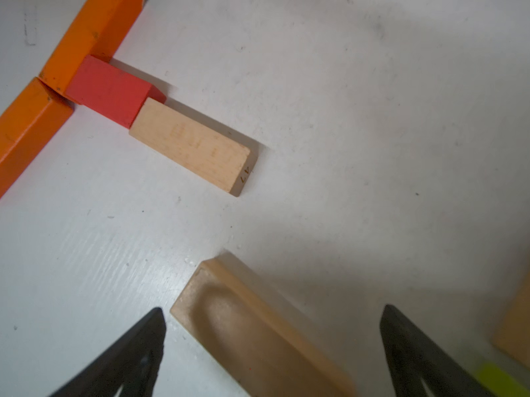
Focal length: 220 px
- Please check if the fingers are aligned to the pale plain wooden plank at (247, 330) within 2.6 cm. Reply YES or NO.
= YES.
